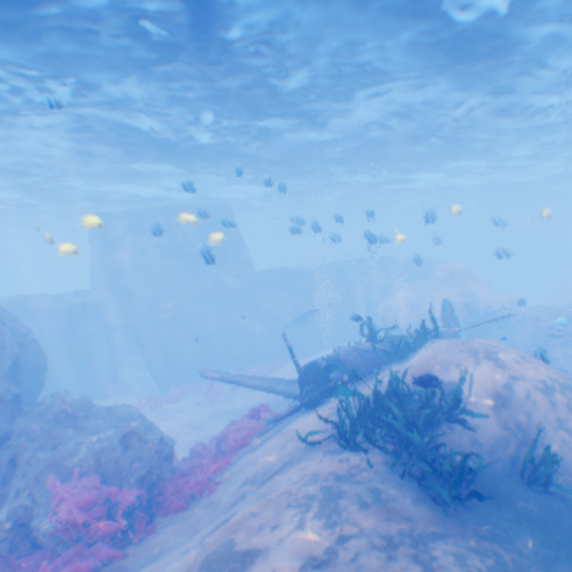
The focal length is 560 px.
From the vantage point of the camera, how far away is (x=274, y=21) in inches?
632

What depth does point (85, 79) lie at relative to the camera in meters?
19.6

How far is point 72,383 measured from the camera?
31.3m

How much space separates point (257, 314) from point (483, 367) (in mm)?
24761

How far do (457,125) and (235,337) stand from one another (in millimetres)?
17458

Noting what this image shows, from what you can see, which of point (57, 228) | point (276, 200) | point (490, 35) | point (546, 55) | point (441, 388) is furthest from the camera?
point (57, 228)

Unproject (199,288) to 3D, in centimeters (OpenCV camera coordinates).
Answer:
(-520, 24, 3537)

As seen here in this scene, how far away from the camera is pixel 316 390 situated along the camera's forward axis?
13.7 metres

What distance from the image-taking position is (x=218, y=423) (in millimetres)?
22429

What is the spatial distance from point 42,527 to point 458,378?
8.71m

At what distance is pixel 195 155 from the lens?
31.1m

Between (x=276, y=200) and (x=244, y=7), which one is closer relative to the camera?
(x=244, y=7)

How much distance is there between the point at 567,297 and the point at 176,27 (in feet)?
86.0

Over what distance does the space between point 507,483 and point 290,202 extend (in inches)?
1696

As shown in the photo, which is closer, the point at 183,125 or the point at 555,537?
the point at 555,537

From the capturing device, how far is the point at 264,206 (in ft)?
171

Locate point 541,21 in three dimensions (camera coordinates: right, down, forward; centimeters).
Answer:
(783, -801, 1678)

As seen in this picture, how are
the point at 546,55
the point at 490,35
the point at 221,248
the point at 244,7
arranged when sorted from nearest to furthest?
the point at 244,7
the point at 490,35
the point at 546,55
the point at 221,248

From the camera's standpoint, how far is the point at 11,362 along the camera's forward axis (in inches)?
661

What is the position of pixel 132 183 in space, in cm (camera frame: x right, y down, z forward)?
(-972, -654, 3761)

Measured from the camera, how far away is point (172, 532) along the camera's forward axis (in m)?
10.9

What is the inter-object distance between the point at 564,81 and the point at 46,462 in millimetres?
22748

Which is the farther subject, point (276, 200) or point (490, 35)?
point (276, 200)
